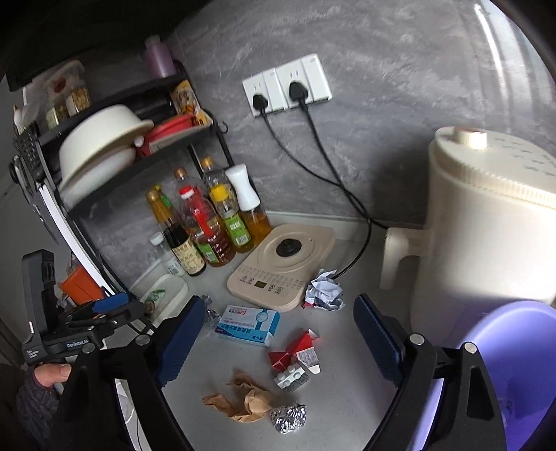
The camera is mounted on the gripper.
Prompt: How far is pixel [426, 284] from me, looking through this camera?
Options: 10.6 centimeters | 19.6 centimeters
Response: 19.6 centimeters

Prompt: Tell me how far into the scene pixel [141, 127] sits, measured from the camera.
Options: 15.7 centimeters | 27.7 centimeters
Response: 27.7 centimeters

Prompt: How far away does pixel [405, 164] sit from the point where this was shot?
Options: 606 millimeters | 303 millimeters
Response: 303 millimeters

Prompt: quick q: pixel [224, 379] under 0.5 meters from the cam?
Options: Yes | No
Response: Yes

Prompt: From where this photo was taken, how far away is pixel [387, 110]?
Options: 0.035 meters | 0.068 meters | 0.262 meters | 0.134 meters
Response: 0.262 meters

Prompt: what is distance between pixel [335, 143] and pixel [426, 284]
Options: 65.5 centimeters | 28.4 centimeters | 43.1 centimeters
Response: 28.4 centimeters

